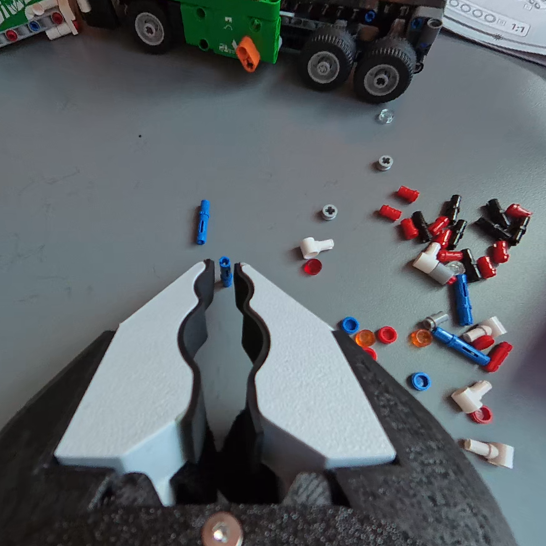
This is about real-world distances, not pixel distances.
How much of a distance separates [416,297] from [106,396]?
14.6cm

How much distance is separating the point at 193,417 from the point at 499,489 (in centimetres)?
13.9

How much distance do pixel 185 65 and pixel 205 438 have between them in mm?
223

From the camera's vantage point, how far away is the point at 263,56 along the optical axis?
0.207 meters

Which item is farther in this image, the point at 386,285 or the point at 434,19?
the point at 434,19

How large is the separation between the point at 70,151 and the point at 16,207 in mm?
45

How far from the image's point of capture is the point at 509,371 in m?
0.161

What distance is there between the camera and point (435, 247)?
177 mm

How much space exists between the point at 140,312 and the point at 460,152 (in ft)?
0.641

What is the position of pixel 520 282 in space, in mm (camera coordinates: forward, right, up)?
(179, 115, -6)

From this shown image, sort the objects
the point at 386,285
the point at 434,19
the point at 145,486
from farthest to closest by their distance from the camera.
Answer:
1. the point at 434,19
2. the point at 386,285
3. the point at 145,486

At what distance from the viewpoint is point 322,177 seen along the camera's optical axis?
0.196m

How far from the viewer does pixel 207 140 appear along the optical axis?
0.660 feet

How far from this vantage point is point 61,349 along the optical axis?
0.476 ft

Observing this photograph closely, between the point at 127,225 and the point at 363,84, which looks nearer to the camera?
the point at 127,225

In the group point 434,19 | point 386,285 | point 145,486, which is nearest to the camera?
point 145,486

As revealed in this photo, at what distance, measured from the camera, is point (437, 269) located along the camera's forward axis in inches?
6.72

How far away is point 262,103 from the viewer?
0.215 meters

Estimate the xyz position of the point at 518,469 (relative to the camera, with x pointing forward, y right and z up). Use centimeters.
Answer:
(14.4, 9.6, -8.0)

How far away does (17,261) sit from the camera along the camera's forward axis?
0.161m

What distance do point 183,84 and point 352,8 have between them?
0.102m

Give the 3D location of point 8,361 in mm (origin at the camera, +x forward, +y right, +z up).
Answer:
(140, -125, -42)
